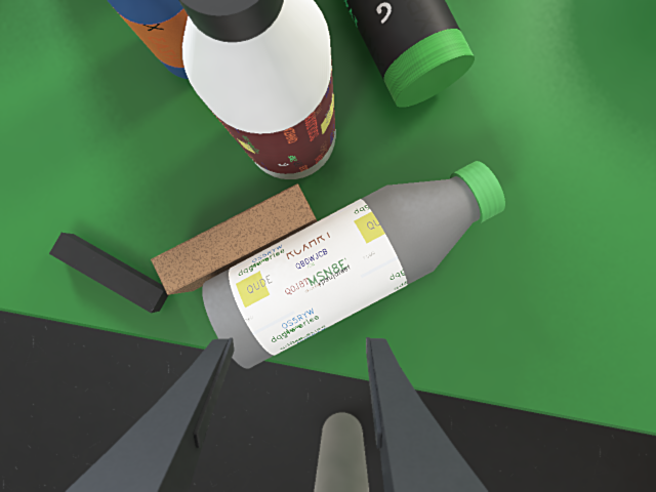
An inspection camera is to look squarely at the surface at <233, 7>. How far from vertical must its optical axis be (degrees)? 1
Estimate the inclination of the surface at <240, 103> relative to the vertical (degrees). 26
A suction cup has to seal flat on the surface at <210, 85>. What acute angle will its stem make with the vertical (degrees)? 64
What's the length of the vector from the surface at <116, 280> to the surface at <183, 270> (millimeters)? 55
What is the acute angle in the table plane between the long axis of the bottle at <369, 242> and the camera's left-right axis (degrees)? 28
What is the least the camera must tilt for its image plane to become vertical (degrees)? 86
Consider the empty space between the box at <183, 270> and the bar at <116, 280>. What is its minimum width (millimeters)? 11
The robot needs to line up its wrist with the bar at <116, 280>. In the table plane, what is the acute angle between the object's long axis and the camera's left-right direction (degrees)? 29
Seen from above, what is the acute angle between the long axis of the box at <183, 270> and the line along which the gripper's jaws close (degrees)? 27
